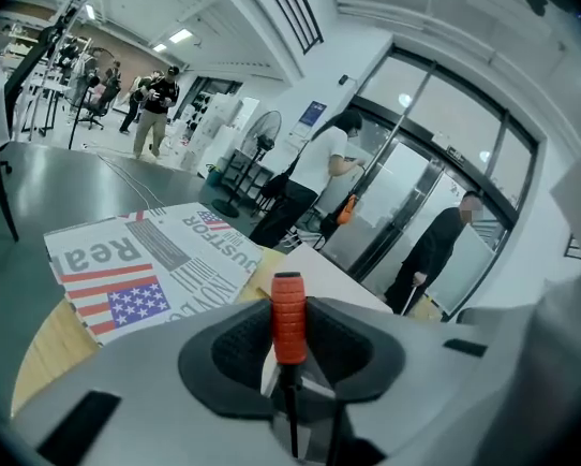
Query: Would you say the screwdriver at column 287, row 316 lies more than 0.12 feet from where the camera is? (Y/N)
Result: Y
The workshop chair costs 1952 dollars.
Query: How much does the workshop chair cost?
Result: 1952 dollars
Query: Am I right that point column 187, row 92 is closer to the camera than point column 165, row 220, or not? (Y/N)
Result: N
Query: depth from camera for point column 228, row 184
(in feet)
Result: 8.8 feet
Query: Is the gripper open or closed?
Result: The gripper is closed around a tool.
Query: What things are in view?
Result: Screwdriver, gripper, printed cardboard, fan, people, glass doors
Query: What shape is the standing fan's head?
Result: Round
